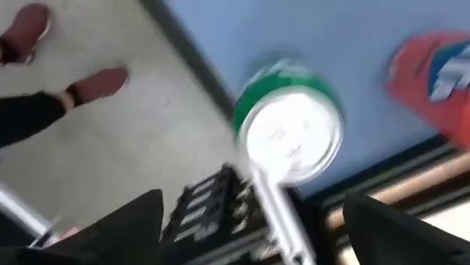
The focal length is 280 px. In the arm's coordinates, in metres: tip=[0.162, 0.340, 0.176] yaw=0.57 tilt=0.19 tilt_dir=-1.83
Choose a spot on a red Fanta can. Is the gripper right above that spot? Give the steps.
Red Fanta can: at (445, 69)
Spot straight below the gripper: (265, 139)
Gap right in the picture ≈ 0.106 m
Gap up in the picture ≈ 0.035 m
Picture right, in the arm's axes = (cos(yaw), sin(yaw)) = (cos(0.57), sin(0.57)) = (0.842, 0.540)
Picture up, in the arm's axes = (-sin(yaw), cos(yaw)) = (-0.540, 0.842)
Move = gap right × picture right + gap up × picture up = 0.106 × (0.842, 0.540) + 0.035 × (-0.540, 0.842) = (0.070, 0.087) m
Goal = tip + move = (0.162, 0.340) + (0.070, 0.087) = (0.232, 0.427) m
Distance to move = √(0.070² + 0.087²) = 0.112 m
Lined up (within 0.02 m)? 0.112 ≥ 0.02, so no
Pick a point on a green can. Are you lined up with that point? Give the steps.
Green can: at (289, 119)
Spot straight below the gripper: (265, 139)
Gap right in the picture ≈ 0.013 m
Gap up in the picture ≈ 0.012 m
Picture right, in the arm's axes = (cos(yaw), sin(yaw)) = (cos(0.57), sin(0.57)) = (0.842, 0.540)
Picture up, in the arm's axes = (-sin(yaw), cos(yaw)) = (-0.540, 0.842)
Move = gap right × picture right + gap up × picture up = 0.013 × (0.842, 0.540) + 0.012 × (-0.540, 0.842) = (0.004, 0.017) m
Goal = tip + move = (0.162, 0.340) + (0.004, 0.017) = (0.166, 0.357) m
Distance to move = √(0.004² + 0.017²) = 0.017 m
Lined up (within 0.02 m)? 0.017 < 0.02, so yes
